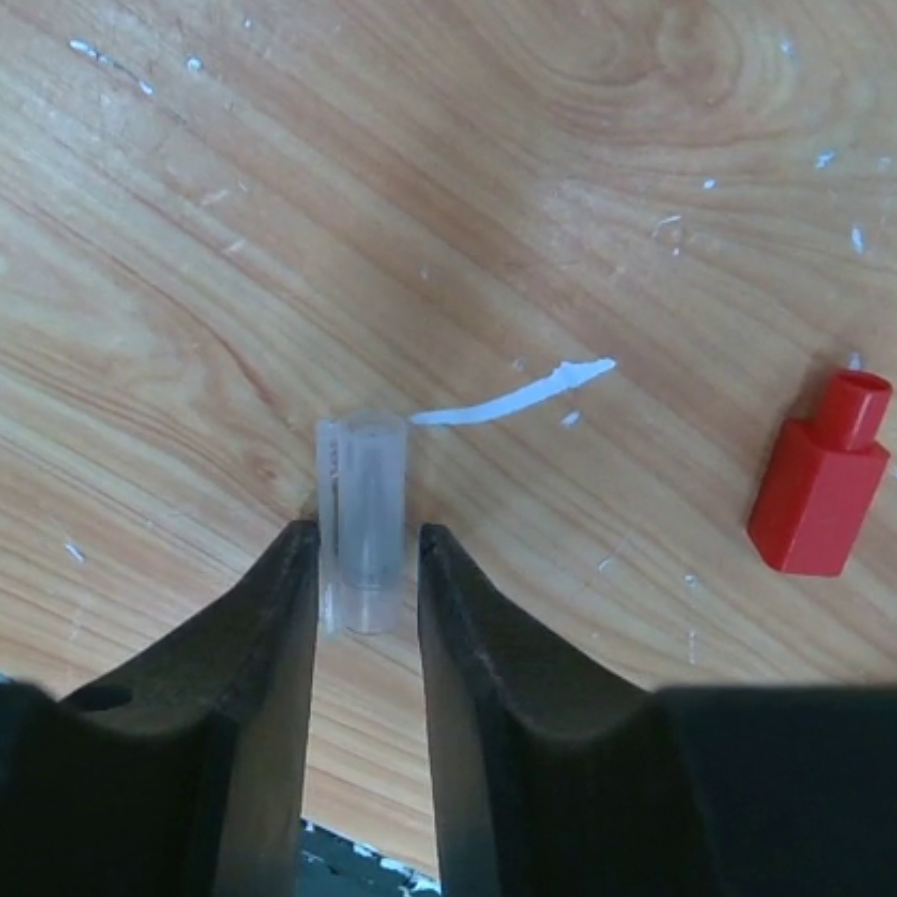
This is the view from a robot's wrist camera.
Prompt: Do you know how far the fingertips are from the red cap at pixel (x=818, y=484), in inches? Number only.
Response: 3.1

